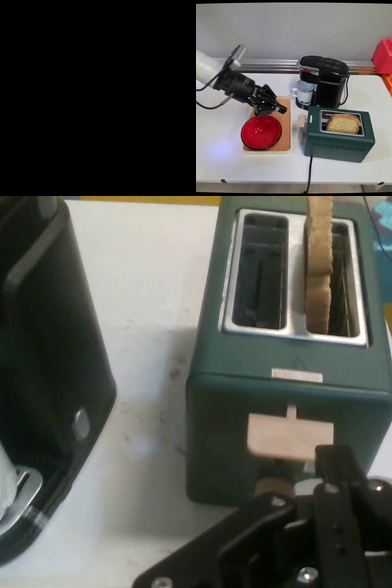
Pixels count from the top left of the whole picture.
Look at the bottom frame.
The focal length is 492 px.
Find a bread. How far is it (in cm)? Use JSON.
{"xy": [318, 261], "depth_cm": 30.2}
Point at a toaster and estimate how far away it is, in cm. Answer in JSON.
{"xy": [230, 393], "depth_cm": 28.6}
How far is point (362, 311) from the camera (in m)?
0.33
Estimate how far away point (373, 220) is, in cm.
108.9
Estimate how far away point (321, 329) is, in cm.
33.0
